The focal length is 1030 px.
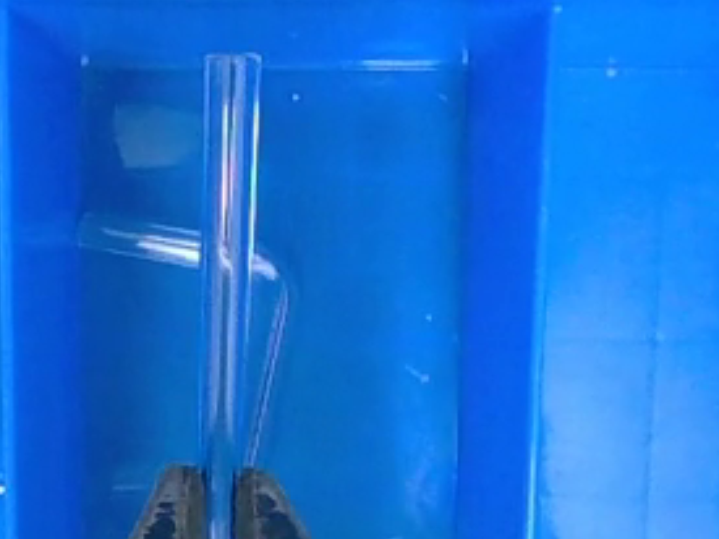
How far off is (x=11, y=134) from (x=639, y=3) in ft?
0.31

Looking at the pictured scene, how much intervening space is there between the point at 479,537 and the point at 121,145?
0.349 ft

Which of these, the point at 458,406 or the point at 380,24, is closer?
the point at 380,24

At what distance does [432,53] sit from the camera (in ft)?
0.67

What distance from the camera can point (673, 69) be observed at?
21.9cm

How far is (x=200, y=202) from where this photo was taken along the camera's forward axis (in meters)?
0.21

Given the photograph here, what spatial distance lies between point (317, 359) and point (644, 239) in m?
0.07

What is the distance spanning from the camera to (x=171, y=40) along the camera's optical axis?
18.3cm

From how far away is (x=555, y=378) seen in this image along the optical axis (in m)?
0.22

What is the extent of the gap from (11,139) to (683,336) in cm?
14.2

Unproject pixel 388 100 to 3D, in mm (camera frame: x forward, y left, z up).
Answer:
(213, -5, 34)

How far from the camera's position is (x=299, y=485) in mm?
216

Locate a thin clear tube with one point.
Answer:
(228, 249)

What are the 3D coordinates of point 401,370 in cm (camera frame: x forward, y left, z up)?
(21.7, -0.8, -2.1)

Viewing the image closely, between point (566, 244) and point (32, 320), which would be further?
point (566, 244)

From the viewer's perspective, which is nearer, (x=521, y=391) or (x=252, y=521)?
(x=252, y=521)

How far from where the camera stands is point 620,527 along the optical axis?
223 mm

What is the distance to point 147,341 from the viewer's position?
211mm
